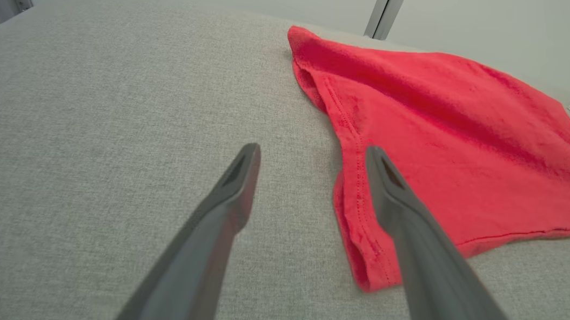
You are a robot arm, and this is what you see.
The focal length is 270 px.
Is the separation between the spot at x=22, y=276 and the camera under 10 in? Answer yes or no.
Yes
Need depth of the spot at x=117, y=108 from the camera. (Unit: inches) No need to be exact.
9 in
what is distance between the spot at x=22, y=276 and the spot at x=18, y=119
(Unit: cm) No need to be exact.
12 cm
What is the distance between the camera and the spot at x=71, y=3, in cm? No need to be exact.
34 cm
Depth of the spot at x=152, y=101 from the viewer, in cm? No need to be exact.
23 cm
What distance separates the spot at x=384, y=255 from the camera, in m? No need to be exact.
0.18 m
